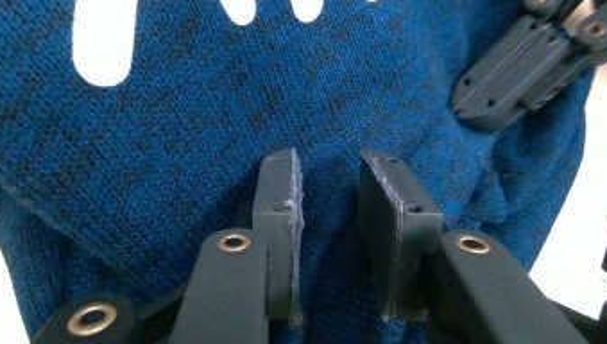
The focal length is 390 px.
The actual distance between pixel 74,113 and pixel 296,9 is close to 7.1 cm.
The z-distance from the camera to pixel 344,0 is 12.8 cm.
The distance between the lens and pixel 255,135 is 11.1 cm.
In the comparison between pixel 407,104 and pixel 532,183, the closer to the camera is pixel 407,104.
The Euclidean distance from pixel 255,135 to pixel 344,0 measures 5.7 cm.
